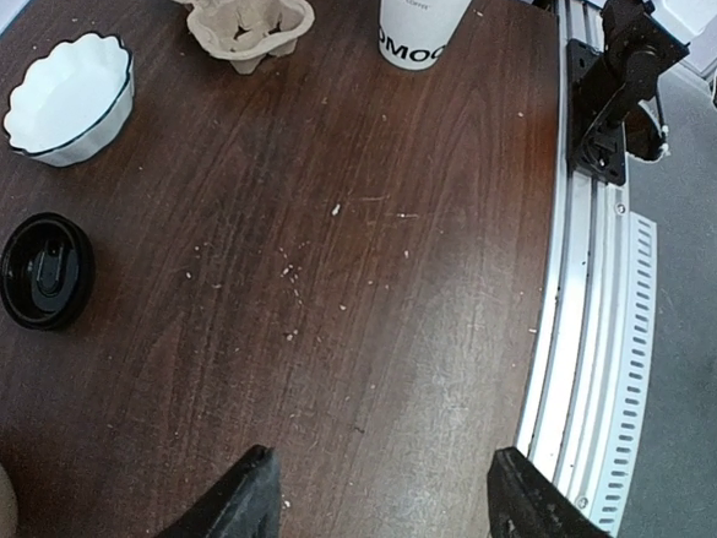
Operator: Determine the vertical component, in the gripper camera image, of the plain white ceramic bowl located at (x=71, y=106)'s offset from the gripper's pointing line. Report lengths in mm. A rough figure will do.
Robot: 94 up
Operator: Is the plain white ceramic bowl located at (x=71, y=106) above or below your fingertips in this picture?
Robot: above
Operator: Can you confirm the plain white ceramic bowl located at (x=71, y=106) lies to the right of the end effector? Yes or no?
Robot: no
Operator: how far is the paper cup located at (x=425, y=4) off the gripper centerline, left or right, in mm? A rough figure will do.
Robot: 32 to the right
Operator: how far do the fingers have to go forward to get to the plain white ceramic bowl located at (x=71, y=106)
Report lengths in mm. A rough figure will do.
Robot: 269
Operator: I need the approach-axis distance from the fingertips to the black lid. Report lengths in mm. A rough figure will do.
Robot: 161
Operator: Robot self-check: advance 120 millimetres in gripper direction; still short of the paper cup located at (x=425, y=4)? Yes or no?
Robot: yes
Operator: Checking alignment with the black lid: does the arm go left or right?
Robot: left
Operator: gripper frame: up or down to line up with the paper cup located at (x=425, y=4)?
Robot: up
